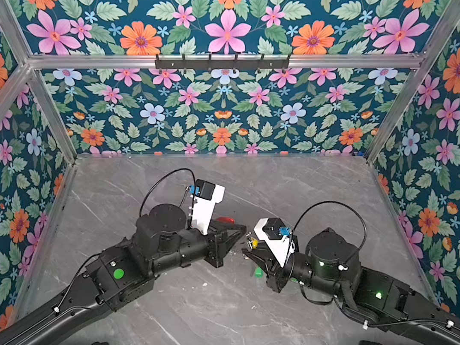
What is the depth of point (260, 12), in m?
0.85
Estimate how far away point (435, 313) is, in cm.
47.3
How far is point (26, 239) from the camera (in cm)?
99.1
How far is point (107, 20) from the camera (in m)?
0.87
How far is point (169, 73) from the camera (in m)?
1.00
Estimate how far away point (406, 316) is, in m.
0.47
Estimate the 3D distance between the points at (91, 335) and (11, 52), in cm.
82.4
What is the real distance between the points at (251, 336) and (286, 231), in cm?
42.9
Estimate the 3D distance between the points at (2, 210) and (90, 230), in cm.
25.1
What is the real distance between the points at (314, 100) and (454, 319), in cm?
78.8
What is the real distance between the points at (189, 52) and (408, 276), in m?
0.93
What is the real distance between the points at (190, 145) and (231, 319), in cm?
65.9
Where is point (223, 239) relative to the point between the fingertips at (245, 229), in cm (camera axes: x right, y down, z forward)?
-4.9, 0.5, -8.4
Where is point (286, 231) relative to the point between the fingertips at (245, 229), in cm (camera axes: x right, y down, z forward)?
6.0, -0.8, -7.6
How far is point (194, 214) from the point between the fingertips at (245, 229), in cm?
12.6
